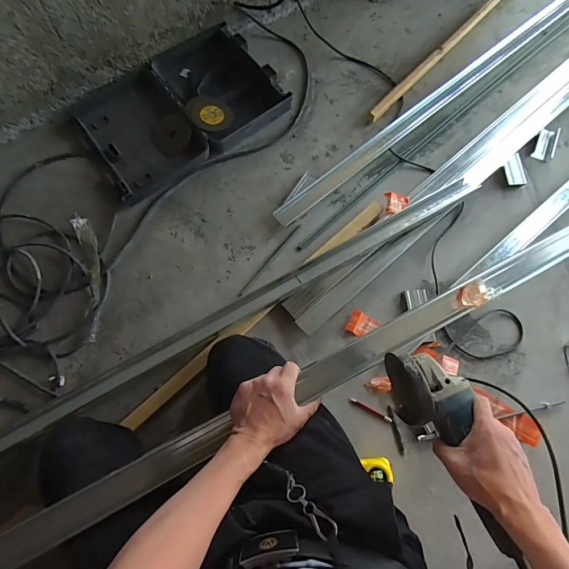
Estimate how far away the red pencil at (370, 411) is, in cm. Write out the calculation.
Edges: (349, 398), (392, 422)
Real size across the view ≈ 10.5 cm
Apparent size = √((392 - 349)² + (422 - 398)²) = 49 px
Focal length ≈ 340 px
Depth = focal length × real size / apparent size = 340 × 10.5 / 49 = 72.9 cm
